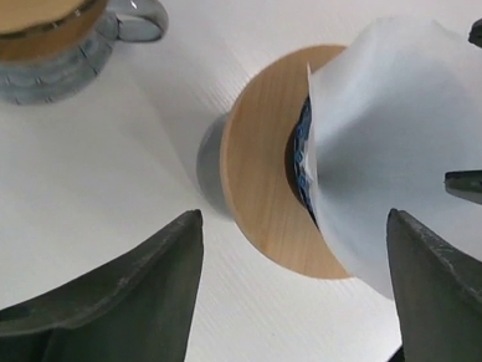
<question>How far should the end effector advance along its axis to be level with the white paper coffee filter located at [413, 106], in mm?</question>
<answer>73 millimetres.</answer>
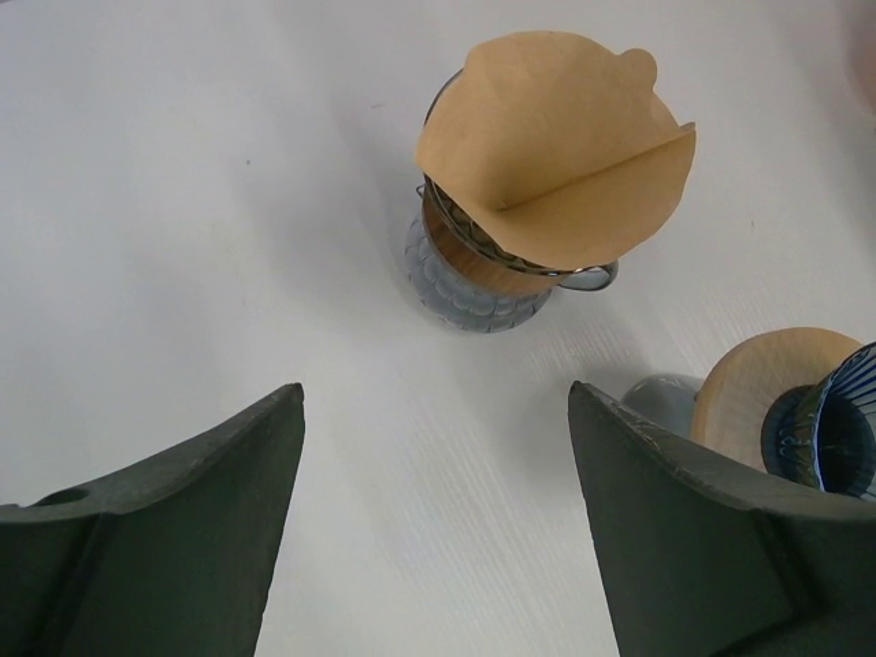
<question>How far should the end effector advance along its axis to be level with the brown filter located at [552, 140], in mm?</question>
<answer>154 millimetres.</answer>
